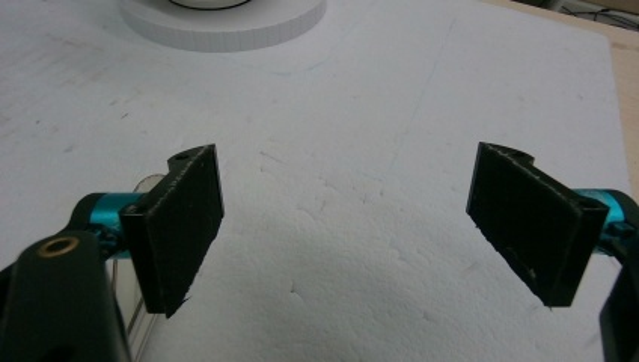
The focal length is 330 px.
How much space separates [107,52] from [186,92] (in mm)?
74

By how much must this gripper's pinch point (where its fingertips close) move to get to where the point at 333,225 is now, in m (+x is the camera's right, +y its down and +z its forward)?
(-0.002, 0.014, 0.037)

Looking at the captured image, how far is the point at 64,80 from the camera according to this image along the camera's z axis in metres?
0.200

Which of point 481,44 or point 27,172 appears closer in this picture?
point 27,172

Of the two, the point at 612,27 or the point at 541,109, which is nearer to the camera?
the point at 541,109

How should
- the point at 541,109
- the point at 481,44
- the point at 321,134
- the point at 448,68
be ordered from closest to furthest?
the point at 321,134 < the point at 541,109 < the point at 448,68 < the point at 481,44

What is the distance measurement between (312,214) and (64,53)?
0.675ft

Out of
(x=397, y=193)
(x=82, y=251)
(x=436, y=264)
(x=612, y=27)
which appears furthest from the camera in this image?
(x=612, y=27)

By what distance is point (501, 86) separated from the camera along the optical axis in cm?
22.4

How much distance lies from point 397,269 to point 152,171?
125 millimetres

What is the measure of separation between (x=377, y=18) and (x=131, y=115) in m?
0.203

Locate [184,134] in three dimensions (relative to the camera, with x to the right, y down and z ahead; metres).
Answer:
(-0.073, -0.025, 0.178)

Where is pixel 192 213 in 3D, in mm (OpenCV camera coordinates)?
(-32, 8, 83)

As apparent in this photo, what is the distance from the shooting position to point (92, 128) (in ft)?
0.581

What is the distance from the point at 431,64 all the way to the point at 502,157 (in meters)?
0.168

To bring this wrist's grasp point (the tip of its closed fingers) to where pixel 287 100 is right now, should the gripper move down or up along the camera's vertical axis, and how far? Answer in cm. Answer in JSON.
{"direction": "up", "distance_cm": 5.6}

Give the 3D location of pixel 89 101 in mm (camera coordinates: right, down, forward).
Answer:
(-134, -46, 190)

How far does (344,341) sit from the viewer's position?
0.394ft

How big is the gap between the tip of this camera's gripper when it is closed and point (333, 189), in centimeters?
5.0

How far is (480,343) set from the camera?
122mm

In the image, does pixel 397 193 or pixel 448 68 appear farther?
pixel 448 68

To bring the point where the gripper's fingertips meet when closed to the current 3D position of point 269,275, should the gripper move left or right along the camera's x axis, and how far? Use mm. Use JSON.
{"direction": "left", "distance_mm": 29}

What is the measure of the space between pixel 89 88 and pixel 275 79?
0.112 metres

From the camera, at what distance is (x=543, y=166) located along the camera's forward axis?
0.593ft

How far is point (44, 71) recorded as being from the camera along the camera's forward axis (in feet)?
0.670

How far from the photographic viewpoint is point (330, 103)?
0.663ft

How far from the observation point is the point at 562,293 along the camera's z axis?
7.4 centimetres
